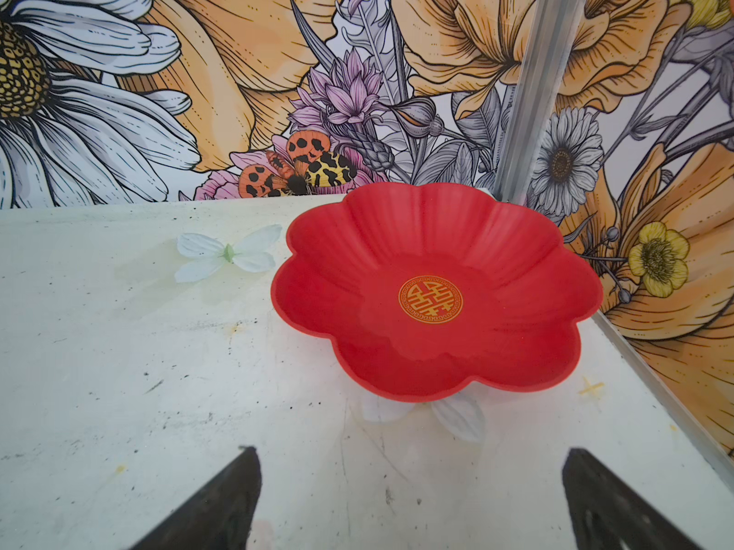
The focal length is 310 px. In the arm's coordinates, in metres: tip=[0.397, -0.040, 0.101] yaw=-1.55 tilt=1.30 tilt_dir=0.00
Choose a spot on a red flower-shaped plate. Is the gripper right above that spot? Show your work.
Red flower-shaped plate: at (442, 285)
Where the gripper would land: (400, 544)
Offset right in the picture ≈ 0.037 m
Offset up in the picture ≈ 0.189 m
Picture right, in the arm's axes = (cos(yaw), sin(yaw)) = (cos(-1.55), sin(-1.55)) = (0.021, -1.000)
Picture up, in the arm's axes = (-sin(yaw), cos(yaw)) = (1.000, 0.021)
Move = offset right × picture right + offset up × picture up = 0.037 × (0.021, -1.000) + 0.189 × (1.000, 0.021) = (0.190, -0.033) m
Goal = tip + move = (0.397, -0.040) + (0.190, -0.033) = (0.587, -0.073) m
Distance to move = √(0.190² + (-0.033)²) = 0.193 m
Lined up (within 0.02 m)? 0.193 ≥ 0.02, so no
